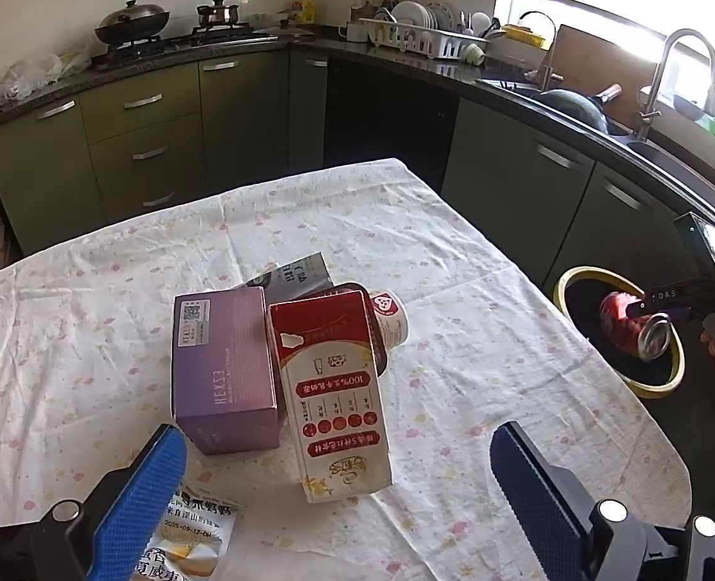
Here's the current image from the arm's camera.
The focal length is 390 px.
checking depth order, pixel (103,181) or pixel (519,255) nearer the camera? Reply in plain English.
Of pixel (103,181) and pixel (519,255), the shallower in depth is pixel (519,255).

I want to know how far pixel (48,482) is from the camera. Roughly is fine. Reply in plain English.
The depth of pixel (48,482) is 184 mm.

Give an estimate of the distance between pixel (103,181) and pixel (151,427). Roughly is fine. Reply in plain English.
The estimated distance from pixel (151,427) to pixel (103,181) is 1386 mm.

Would you say pixel (645,298) lies more than 280 mm from where the camera is? Return a boolean.
true

depth from camera for pixel (151,427)
Roughly is fine. Reply in plain English.
Along the camera's viewing axis, pixel (151,427) is 235 mm out.

